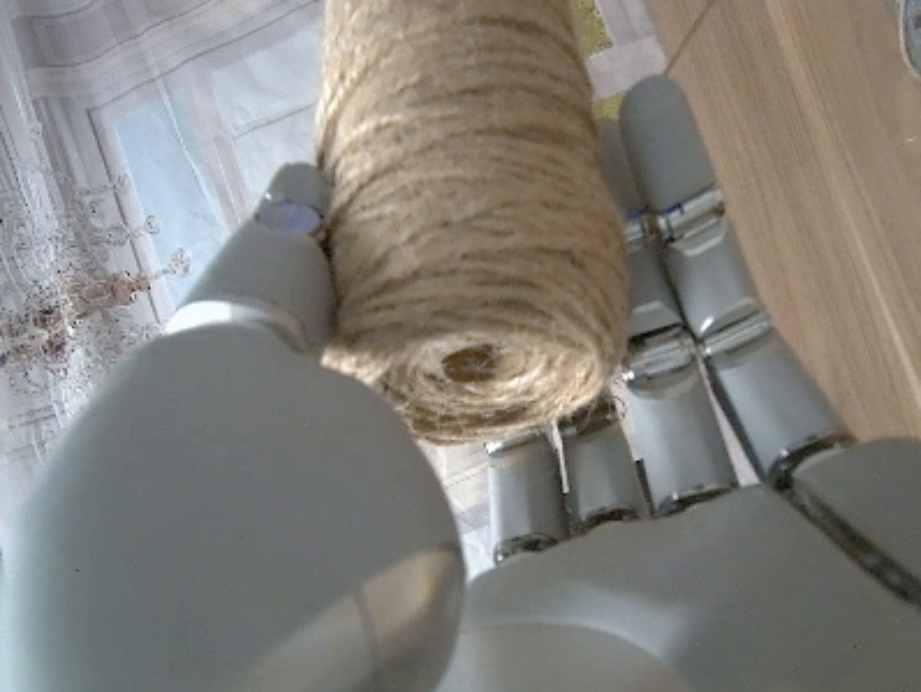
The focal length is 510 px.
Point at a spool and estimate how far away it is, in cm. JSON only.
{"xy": [466, 181], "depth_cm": 8.7}
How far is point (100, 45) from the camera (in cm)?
57.9
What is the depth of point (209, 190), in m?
0.559
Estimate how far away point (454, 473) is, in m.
0.522
